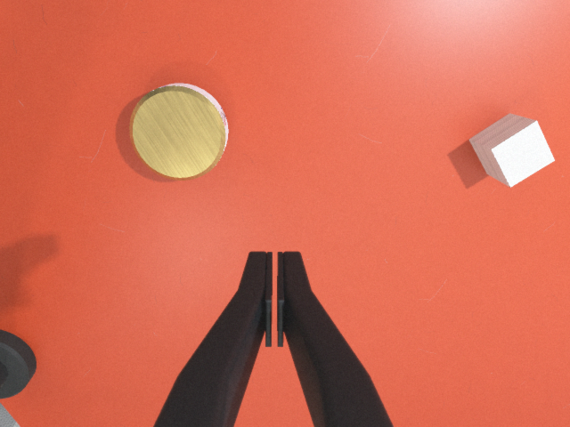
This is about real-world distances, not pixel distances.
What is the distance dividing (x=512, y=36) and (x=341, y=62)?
6.23 inches

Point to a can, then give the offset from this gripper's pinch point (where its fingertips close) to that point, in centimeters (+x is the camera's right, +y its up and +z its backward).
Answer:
(179, 131), offset (-8.9, 9.3, -21.6)

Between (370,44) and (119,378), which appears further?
(119,378)

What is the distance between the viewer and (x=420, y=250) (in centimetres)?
45.6

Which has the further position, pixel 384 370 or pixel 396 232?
pixel 384 370

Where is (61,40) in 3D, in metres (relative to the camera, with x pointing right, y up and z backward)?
(-0.197, 0.153, -0.362)

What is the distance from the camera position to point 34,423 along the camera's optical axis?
0.528 meters

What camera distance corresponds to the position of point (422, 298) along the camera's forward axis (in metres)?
0.481

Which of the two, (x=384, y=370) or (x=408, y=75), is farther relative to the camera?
(x=384, y=370)

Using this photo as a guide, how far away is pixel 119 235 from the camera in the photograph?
434mm

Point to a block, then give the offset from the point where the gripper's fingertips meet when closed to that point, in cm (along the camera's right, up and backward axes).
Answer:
(512, 149), offset (20.9, 7.9, -22.5)

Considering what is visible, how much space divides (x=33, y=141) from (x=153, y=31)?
0.159 meters

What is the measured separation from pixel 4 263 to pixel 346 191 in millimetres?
374

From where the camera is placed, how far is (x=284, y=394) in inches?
20.76

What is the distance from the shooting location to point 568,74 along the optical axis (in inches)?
15.41

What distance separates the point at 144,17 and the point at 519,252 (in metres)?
0.455

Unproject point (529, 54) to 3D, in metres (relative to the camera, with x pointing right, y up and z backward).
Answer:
(0.228, 0.148, -0.383)

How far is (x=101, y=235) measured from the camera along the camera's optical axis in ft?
1.421

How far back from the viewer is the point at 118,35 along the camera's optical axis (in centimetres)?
36.2
